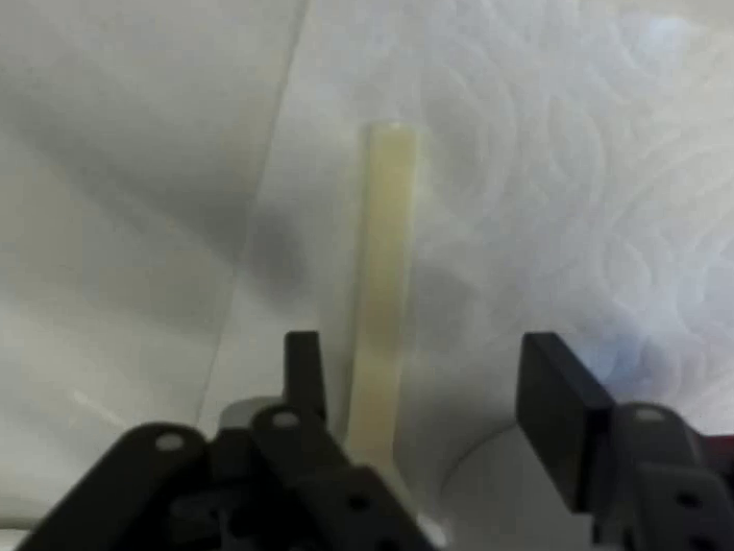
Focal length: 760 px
From the viewpoint of this photo, the white spoon at 385,254 is 17.8 cm away.
The surface at 184,315 lies at roughly 18.8 cm from the camera.
In the comparison between the surface at 453,354 and the surface at 713,194, the closer to the camera is the surface at 713,194.
Between the surface at 152,405 and the surface at 321,36, the greater distance from the camera belongs to the surface at 152,405.
